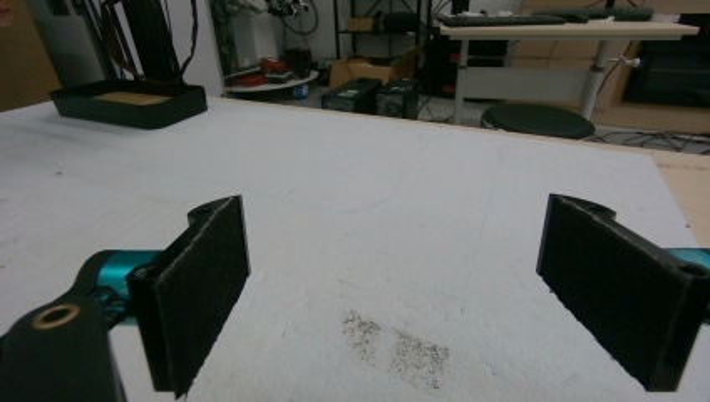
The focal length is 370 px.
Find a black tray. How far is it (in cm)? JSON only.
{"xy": [161, 108], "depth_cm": 43.3}
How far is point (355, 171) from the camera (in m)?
0.32
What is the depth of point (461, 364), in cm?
15.4
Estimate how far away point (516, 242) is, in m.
0.23
